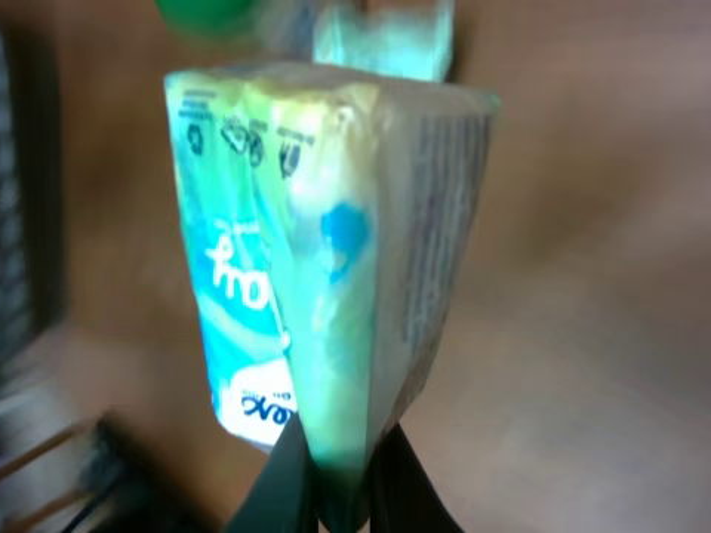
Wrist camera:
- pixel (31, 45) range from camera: 44.7 cm.
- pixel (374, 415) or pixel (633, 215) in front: Pixel (374, 415).
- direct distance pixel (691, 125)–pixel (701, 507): 15.3 cm.
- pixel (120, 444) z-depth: 49.5 cm.
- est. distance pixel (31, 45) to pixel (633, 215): 52.5 cm.
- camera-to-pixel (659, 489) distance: 20.5 cm.
